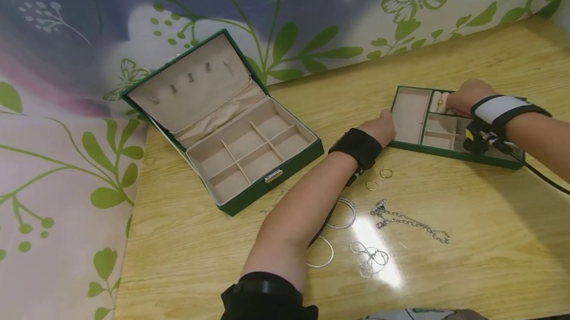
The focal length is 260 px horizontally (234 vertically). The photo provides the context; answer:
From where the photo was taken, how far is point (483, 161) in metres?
0.426

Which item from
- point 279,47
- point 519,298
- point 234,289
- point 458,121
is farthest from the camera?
point 279,47

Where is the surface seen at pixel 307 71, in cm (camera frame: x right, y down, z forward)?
(5.3, -23.0, 58.9)

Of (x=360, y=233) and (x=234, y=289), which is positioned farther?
(x=360, y=233)

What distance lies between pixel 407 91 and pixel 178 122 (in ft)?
1.572

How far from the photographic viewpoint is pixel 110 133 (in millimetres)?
548

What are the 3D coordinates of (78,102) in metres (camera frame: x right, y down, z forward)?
(-0.382, -0.118, 0.469)

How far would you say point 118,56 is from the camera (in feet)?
1.646

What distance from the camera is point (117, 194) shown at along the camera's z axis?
0.511 m

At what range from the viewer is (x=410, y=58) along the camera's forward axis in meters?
0.601

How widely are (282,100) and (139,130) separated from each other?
374mm

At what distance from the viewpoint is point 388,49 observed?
54.9 centimetres

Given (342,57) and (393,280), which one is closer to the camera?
(393,280)

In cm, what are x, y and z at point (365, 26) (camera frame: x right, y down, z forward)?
(15.6, -28.9, 48.5)

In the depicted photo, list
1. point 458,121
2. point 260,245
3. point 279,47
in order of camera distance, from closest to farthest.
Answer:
point 260,245 → point 458,121 → point 279,47

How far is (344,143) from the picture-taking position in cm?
38.8

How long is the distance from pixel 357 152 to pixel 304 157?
119 millimetres

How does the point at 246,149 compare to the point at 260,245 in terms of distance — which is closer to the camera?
the point at 260,245

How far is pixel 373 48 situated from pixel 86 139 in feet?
2.013

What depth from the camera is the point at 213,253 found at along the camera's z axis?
0.467 metres

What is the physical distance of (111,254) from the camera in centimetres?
46.7

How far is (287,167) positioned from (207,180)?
0.175 m

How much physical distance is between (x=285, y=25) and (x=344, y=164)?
324 mm
